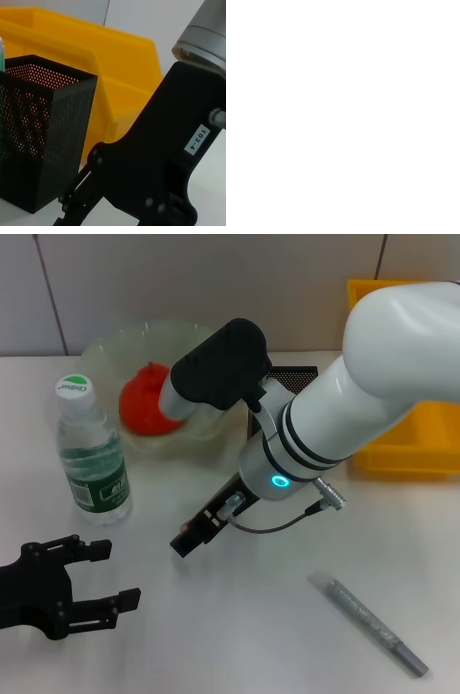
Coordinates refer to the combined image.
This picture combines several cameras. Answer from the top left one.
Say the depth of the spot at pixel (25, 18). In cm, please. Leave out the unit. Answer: 59.7
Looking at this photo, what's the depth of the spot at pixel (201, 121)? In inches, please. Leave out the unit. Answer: 9.6
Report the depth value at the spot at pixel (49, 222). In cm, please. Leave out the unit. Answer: 36.1
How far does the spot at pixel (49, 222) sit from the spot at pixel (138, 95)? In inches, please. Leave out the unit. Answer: 9.5
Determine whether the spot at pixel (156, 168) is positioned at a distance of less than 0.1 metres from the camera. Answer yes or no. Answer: No.
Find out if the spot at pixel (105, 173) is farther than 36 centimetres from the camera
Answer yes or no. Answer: No.
